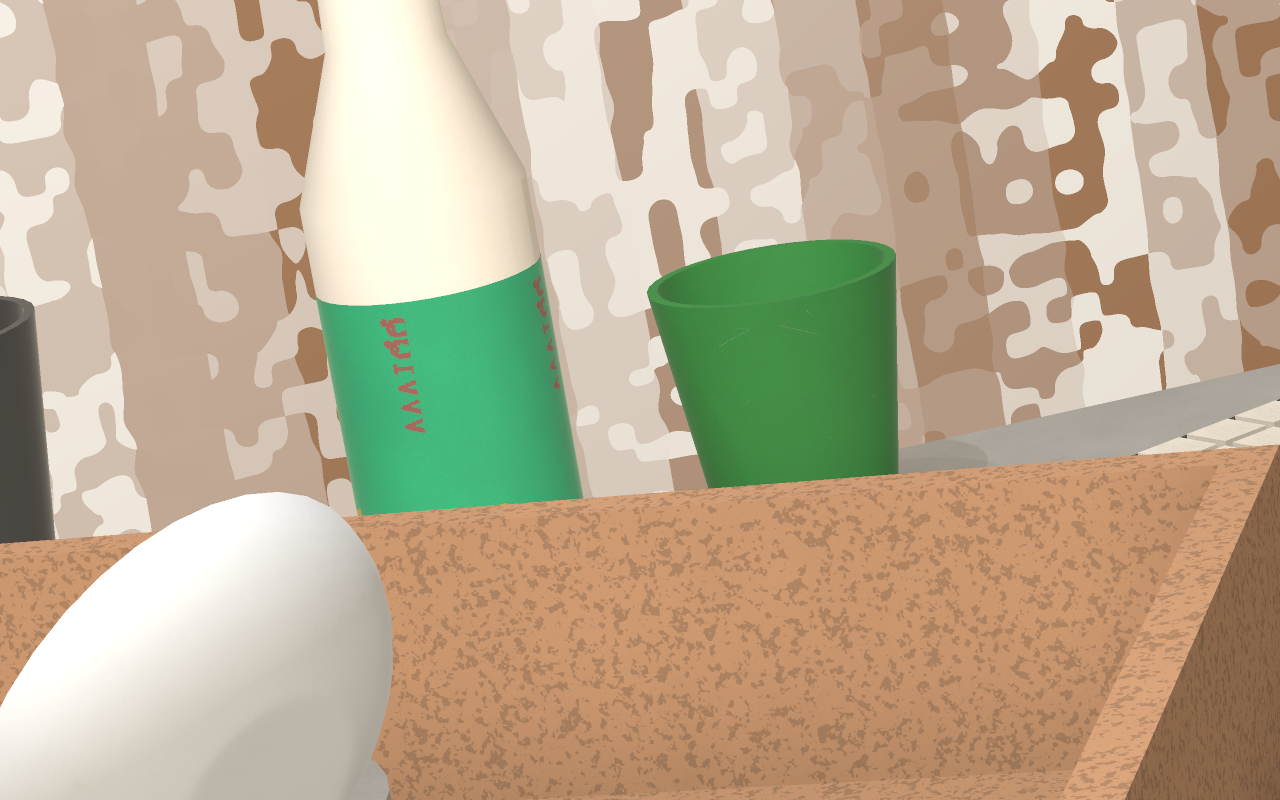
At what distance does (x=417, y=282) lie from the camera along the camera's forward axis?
40.33 inches

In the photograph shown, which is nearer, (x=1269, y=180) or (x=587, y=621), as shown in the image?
(x=587, y=621)

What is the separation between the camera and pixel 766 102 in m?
1.502

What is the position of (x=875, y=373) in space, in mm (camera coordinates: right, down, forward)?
(67, -7, 1134)

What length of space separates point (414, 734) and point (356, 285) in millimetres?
121

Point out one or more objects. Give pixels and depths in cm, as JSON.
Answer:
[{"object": "cup", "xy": [786, 360], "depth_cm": 112.0}]

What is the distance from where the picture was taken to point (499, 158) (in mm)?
1034

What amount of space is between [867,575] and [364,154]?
0.181m

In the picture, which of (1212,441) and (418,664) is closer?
(418,664)

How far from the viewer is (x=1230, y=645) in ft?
2.740

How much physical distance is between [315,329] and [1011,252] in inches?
10.61

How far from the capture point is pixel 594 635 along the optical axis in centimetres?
96.5

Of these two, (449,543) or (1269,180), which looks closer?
(449,543)

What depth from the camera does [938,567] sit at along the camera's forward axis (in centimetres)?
93.6

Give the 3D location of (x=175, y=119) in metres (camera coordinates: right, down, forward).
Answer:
(-0.169, -0.102, 1.455)

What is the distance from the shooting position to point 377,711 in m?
0.786

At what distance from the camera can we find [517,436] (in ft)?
3.413

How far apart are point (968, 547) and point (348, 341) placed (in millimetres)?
191
